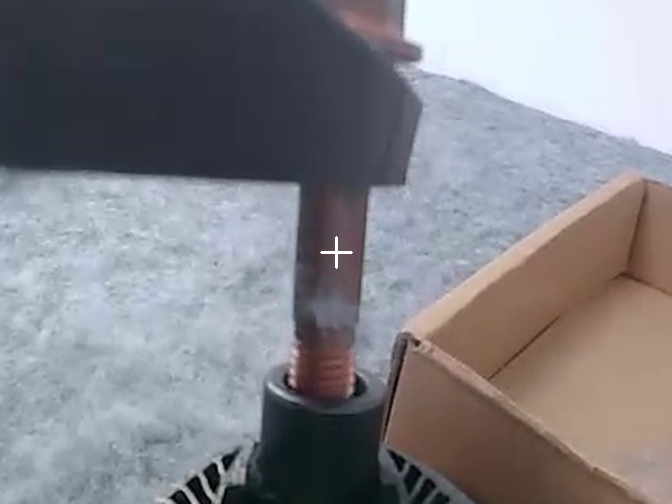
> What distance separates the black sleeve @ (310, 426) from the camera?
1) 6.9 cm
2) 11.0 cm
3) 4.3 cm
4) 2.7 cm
2
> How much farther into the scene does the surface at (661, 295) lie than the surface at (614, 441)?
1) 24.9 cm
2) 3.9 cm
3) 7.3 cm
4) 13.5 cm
3
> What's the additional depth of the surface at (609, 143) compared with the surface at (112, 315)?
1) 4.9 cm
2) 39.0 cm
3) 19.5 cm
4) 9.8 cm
3
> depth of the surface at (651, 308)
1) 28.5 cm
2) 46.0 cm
1
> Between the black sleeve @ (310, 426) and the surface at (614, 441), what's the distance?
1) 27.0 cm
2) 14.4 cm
2
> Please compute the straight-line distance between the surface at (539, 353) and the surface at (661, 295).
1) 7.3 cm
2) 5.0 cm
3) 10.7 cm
1
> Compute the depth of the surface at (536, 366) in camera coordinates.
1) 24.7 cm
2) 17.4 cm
1
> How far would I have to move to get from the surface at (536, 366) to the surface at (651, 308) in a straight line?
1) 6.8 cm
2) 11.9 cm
1
